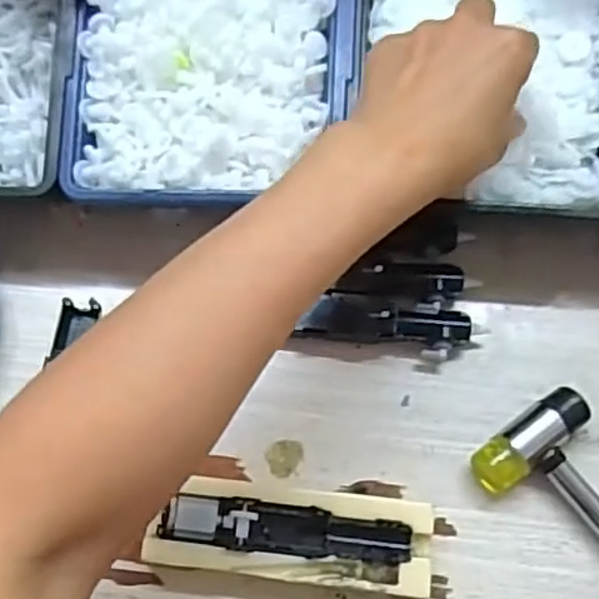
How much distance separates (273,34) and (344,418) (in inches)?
8.07

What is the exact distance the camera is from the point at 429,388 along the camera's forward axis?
39.4cm

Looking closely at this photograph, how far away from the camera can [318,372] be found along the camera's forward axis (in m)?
0.40

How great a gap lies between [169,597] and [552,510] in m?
0.20

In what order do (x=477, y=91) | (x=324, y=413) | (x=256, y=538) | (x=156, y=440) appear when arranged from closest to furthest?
(x=156, y=440)
(x=477, y=91)
(x=256, y=538)
(x=324, y=413)

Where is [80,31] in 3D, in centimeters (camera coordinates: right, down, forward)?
(-11.6, -14.1, 39.2)

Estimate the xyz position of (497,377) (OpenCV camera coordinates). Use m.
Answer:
(0.106, 0.043, 0.397)

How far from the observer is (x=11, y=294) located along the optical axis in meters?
0.40

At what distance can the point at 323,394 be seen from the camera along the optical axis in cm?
39.1

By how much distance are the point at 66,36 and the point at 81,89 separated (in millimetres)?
30

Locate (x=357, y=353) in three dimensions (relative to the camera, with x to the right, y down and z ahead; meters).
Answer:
(0.031, 0.030, 0.402)

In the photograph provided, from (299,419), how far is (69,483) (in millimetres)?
191

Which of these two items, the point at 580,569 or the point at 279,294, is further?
the point at 580,569

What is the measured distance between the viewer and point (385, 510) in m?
0.35

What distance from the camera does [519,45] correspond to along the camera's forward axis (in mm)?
317

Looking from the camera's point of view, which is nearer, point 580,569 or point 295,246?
point 295,246

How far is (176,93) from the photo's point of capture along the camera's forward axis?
389mm

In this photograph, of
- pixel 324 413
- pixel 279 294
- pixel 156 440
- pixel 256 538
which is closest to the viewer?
pixel 156 440

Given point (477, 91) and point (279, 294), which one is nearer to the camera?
point (279, 294)

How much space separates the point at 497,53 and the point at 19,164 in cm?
25.5

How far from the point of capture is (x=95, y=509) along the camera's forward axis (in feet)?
0.70

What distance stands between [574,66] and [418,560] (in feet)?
0.86

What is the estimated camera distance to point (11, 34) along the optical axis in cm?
42.4
